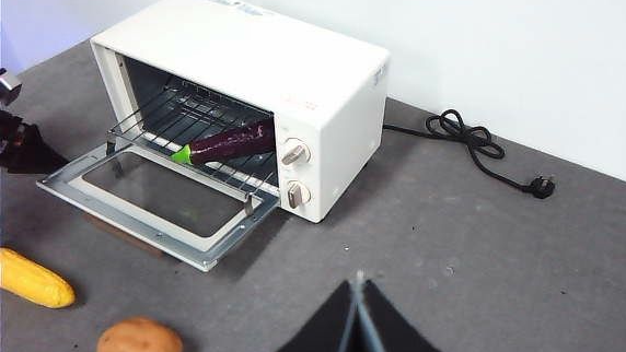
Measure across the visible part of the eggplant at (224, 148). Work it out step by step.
Actual size ~ 3.7 cm
Edge pixels: (220, 133), (228, 159)
Size in the image = sqrt((228 - 220)**2 + (159 - 133)**2) = 27 px
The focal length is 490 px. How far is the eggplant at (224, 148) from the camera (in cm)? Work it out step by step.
Distance = focal length * actual size / size in the image = 490 * 3.7 / 27 = 67.1 cm
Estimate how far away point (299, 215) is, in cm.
71.1
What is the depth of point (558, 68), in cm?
78.7
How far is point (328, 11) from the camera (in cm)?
89.7
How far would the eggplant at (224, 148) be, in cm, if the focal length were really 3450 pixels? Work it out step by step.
Distance = focal length * actual size / size in the image = 3450 * 3.7 / 27 = 472.8 cm
